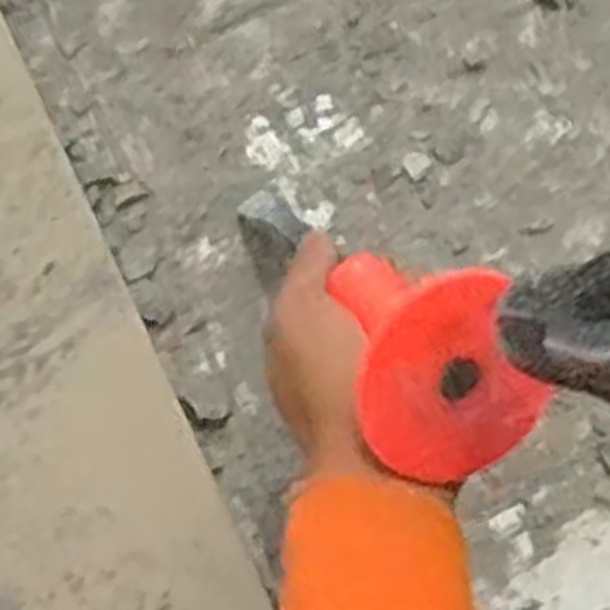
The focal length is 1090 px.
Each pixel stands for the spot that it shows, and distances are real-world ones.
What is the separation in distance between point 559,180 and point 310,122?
0.141m

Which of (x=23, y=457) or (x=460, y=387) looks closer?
(x=460, y=387)

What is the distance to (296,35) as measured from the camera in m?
0.603

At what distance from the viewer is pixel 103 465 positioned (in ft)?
1.833

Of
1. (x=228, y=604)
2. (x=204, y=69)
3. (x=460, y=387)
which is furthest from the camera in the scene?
(x=204, y=69)

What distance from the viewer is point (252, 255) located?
1.924 ft

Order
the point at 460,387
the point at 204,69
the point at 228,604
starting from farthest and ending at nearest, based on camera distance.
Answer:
the point at 204,69
the point at 228,604
the point at 460,387

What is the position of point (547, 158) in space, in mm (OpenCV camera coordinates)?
(133, -80, 587)

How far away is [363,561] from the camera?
364mm

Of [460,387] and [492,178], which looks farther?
[492,178]

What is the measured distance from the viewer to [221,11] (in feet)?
1.989

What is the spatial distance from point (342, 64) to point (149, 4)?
4.51 inches

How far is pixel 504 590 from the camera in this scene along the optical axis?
56.0 cm

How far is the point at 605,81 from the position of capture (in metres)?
0.592

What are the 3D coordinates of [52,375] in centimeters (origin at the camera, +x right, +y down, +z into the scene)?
(-13.0, 3.6, 56.5)

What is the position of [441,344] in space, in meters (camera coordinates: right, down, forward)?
(0.048, 0.014, 0.379)

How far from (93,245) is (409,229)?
168 millimetres

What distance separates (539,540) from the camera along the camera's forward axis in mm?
566

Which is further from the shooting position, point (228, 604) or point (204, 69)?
point (204, 69)

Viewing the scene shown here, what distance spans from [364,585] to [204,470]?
0.705 feet

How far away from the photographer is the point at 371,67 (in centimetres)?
59.8

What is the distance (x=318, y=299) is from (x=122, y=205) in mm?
187

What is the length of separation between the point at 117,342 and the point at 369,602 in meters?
0.255
